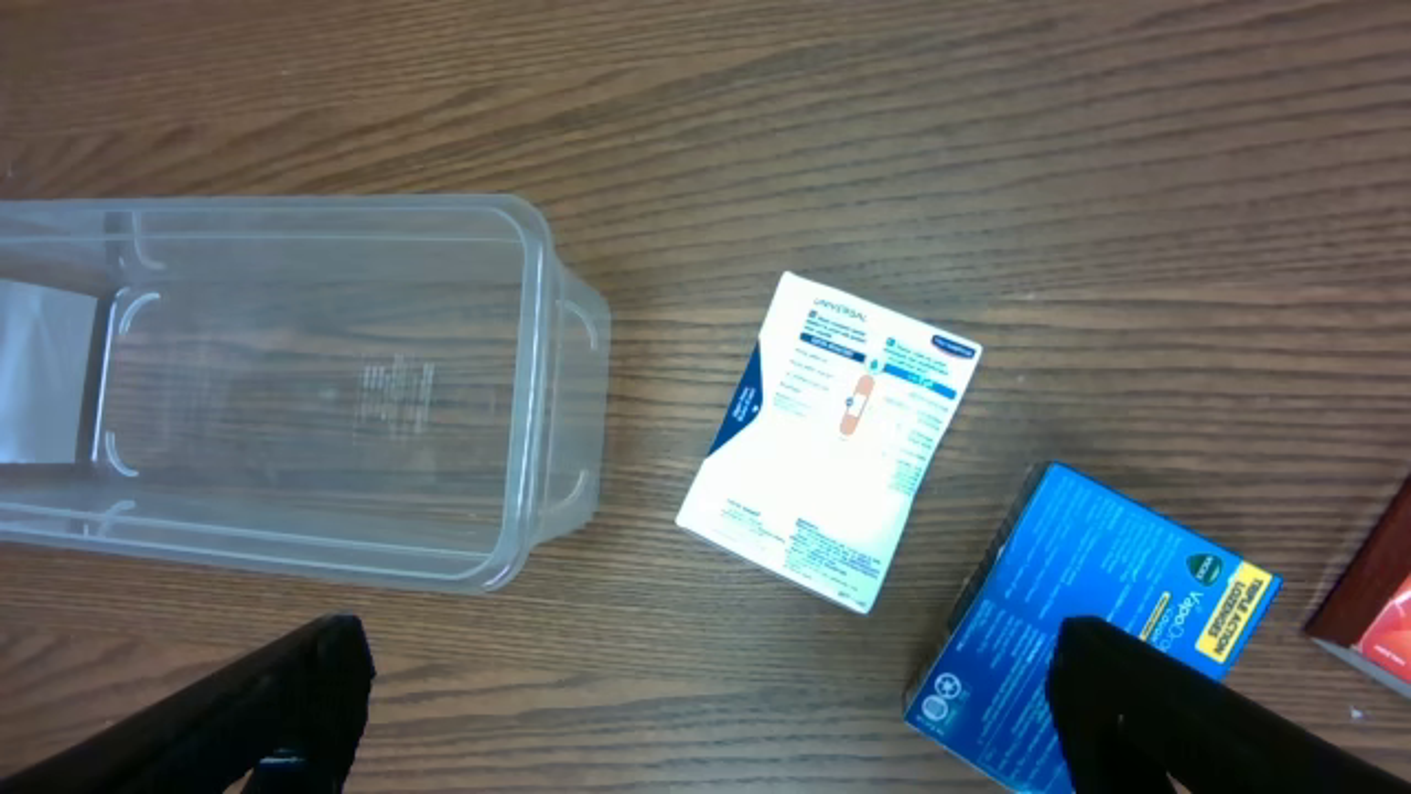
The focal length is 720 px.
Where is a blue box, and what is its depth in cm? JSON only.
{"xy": [1090, 554], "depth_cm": 25.3}
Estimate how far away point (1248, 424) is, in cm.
27.1
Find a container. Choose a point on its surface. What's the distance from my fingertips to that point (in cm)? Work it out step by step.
Where the fingertips would meet: at (697, 656), depth ~ 9.5 cm
Container: at (305, 367), depth ~ 36.7 cm
Forward = object depth - fingertip depth = 36.7 - 9.5 = 27.2 cm
Right of the fingertips ~ -20.3 cm
Down from the fingertips ~ -4.8 cm
Distance = sqrt(forward**2 + right**2 + down**2) = sqrt(27.2**2 + (-20.3)**2 + (-4.8)**2) = 34.3 cm
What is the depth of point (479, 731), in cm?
32.9
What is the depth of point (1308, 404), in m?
0.267
